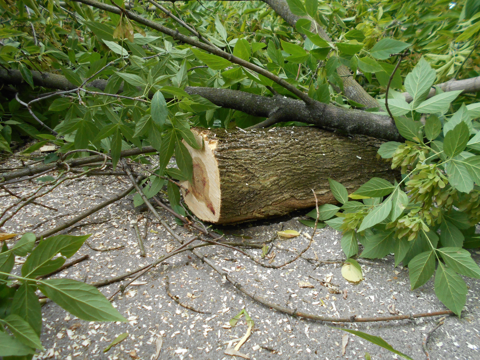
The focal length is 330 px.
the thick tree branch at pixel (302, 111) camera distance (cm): 93.3
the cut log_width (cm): 22.1
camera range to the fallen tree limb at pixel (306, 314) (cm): 61.0
